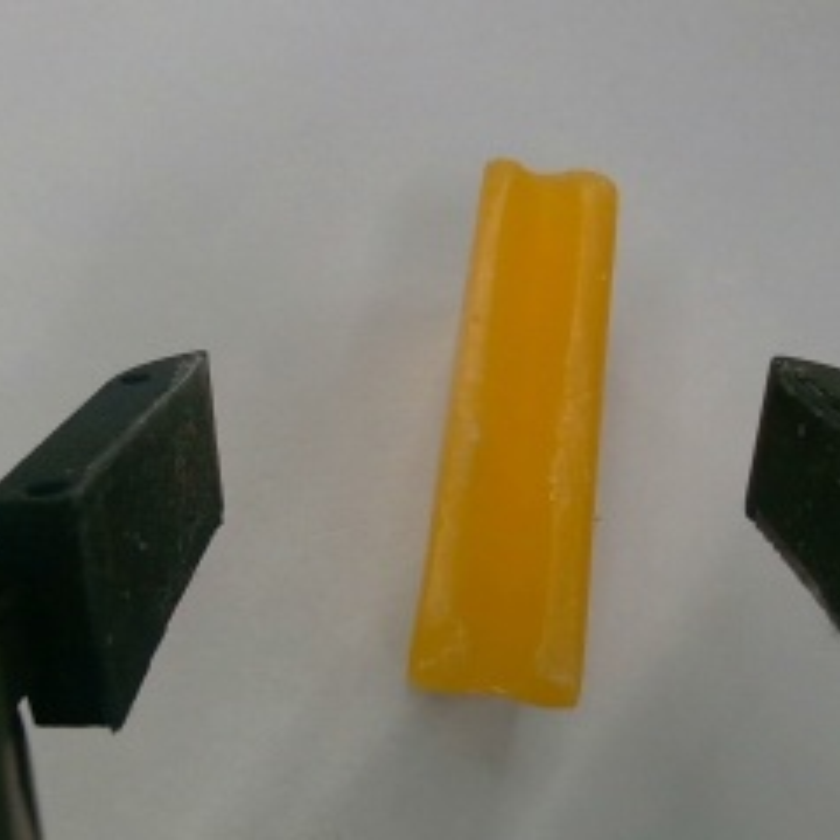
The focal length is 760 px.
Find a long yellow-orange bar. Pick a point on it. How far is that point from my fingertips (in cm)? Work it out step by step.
Where the fingertips would meet: at (505, 433), depth ≈ 11.2 cm
Long yellow-orange bar: at (530, 435), depth ≈ 14.1 cm
Forward = object depth - fingertip depth = 14.1 - 11.2 = 2.9 cm
Right of the fingertips ≈ 0.7 cm
Down from the fingertips ≈ 0.1 cm
Total distance = sqrt(forward^2 + right^2 + down^2) = sqrt(2.9^2 + 0.7^2 + 0.1^2) = 3.0 cm
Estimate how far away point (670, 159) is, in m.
0.243
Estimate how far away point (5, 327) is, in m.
0.220
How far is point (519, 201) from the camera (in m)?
0.158
